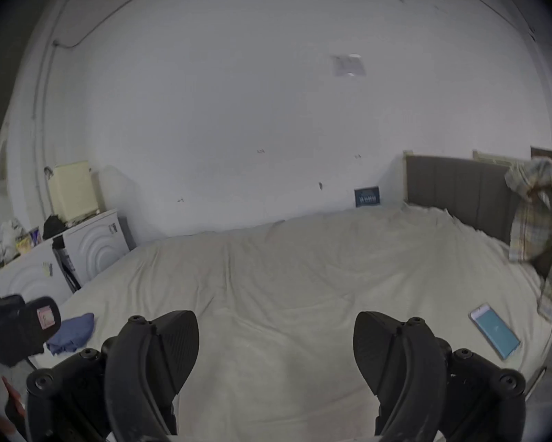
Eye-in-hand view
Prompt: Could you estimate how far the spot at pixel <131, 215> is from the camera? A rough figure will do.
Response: Looking through the camera, the spot at pixel <131, 215> is about 138 centimeters away.

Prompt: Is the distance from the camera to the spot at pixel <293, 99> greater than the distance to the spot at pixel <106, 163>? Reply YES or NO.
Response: NO.

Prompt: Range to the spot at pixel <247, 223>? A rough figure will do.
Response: The distance from the camera to the spot at pixel <247, 223> is 131 centimeters.

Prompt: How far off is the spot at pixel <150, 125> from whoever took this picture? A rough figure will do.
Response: The range from the camera to the spot at pixel <150, 125> is 115 centimeters.

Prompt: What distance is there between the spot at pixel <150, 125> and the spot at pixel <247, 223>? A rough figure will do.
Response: The Euclidean distance from the spot at pixel <150, 125> to the spot at pixel <247, 223> measures 105 centimeters.

